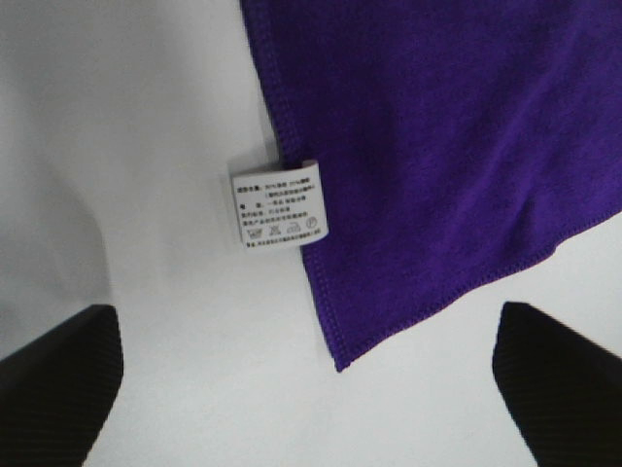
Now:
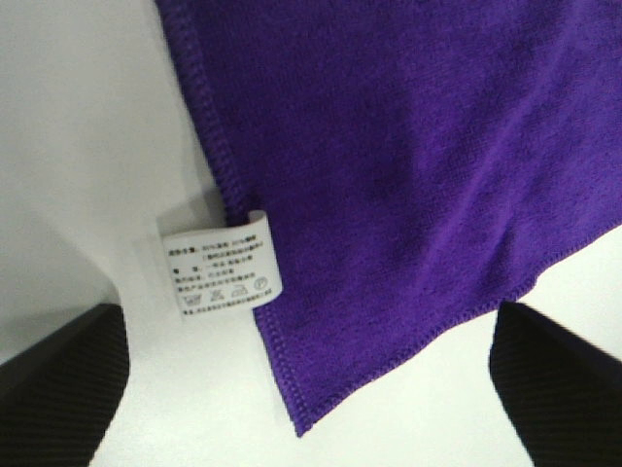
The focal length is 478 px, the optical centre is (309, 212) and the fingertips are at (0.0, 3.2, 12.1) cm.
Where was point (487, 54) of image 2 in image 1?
[508, 36]
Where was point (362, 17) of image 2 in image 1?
out of view
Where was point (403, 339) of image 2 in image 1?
[432, 293]
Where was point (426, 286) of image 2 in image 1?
[453, 245]
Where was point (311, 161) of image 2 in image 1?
[355, 120]
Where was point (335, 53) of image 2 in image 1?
[377, 26]
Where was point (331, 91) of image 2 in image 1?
[373, 60]
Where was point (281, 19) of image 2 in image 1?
out of view
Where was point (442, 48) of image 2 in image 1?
[468, 28]
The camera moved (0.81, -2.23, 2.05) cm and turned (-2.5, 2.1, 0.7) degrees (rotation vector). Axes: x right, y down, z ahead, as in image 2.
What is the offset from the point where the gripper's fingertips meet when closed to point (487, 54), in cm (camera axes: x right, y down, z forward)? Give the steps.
In image 1: (508, 36)
Lens distortion: small
Without the rotation = (508, 36) rotated by (2.5, -2.1, -0.7) degrees = (489, 12)
Shift in y = 12 - 54 = -42 px
Pixels from centre = 12 - 212 = -200 px
Depth = (focal length * move down - pixels from centre * move ahead) / shift = (478 * (-2.23) - (-200) * 2.05) / (-42) = (-1065.94 - (-410)) / (-42) = -655.94 / (-42) = 15.6 cm
Right of the camera = (x - centre x) * depth / focal length = (487 - 309) * 15.6 / 478 = 5.8 cm
Down from the camera = (y - centre y) * depth / focal length = (54 - 212) * 15.6 / 478 = -5.2 cm
Offset = (right, down, depth) - fingertips = (5.8, -5.2, 15.6) - (0.0, 3.2, 12.1) = (5.8, -8.4, 3.5) cm
Between the fingers? no
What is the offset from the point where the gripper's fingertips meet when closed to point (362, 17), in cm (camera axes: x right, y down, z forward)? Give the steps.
In image 1: out of view, so can't triangulate
Depth ~ 12.8 cm
Right of the camera = (x - centre x) * depth / focal length = (362 - 309) * 12.8 / 478 = 1.4 cm
Down from the camera = (y - centre y) * depth / focal length = (17 - 212) * 12.8 / 478 = -5.2 cm
Offset = (right, down, depth) - fingertips = (1.4, -5.2, 12.8) - (0.0, 3.2, 12.1) = (1.4, -8.4, 0.7) cm
Between the fingers? no
